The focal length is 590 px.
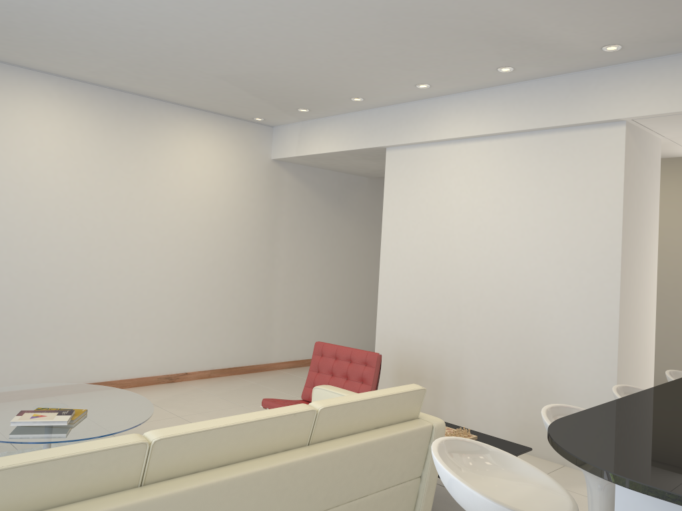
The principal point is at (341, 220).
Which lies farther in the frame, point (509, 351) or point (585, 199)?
point (509, 351)

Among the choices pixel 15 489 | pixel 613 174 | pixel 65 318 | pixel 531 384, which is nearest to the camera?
pixel 15 489

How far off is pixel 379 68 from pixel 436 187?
4.67 feet

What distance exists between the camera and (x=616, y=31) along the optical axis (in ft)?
13.0

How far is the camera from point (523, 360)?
506 cm

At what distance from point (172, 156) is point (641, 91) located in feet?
15.7

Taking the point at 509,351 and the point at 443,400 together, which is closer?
the point at 509,351

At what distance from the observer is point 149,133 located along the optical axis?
6.54 metres

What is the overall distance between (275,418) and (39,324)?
4272mm

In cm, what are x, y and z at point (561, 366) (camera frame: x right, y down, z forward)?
(180, 119, 481)

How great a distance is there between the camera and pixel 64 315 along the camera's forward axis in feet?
19.4

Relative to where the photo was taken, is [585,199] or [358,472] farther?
[585,199]

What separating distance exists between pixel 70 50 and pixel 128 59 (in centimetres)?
47

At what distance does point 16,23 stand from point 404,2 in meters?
2.98

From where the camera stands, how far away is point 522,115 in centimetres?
515

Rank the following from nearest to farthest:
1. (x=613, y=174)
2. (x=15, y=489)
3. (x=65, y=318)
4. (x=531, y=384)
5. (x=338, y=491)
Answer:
(x=15, y=489) < (x=338, y=491) < (x=613, y=174) < (x=531, y=384) < (x=65, y=318)

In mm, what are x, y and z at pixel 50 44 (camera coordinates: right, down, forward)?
(-2433, -1476, 4947)

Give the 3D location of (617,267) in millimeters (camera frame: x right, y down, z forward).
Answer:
(2136, 360, 4563)

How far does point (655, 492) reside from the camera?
1.08 m

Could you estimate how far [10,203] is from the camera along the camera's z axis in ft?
18.3

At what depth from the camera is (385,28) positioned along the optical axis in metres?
4.16

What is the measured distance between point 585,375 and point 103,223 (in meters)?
4.83

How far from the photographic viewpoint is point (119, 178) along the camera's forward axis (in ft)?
20.7
